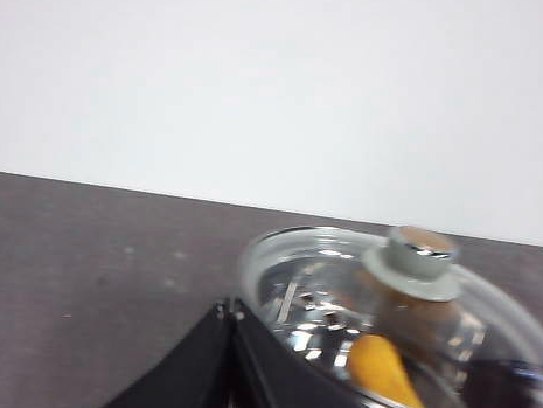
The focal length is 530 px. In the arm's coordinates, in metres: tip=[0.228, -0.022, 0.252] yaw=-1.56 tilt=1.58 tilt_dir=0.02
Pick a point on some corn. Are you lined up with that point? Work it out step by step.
Corn: at (382, 370)
Spot straight below the gripper: below the image
Offset right in the image ≈ 0.150 m
Offset up in the image ≈ 0.221 m
Image right, in the arm's axes = (cos(yaw), sin(yaw)) = (cos(-1.56), sin(-1.56)) = (0.011, -1.000)
Image up, in the arm's axes = (-sin(yaw), cos(yaw)) = (1.000, 0.011)
Move = offset right × image right + offset up × image up = 0.150 × (0.011, -1.000) + 0.221 × (1.000, 0.011) = (0.223, -0.148) m
Target = tip + move = (0.228, -0.022) + (0.223, -0.148) = (0.451, -0.170) m
Length of the move = √(0.223² + (-0.148)²) = 0.268 m
Lined up (within 0.02 m)? 0.268 ≥ 0.02, so no
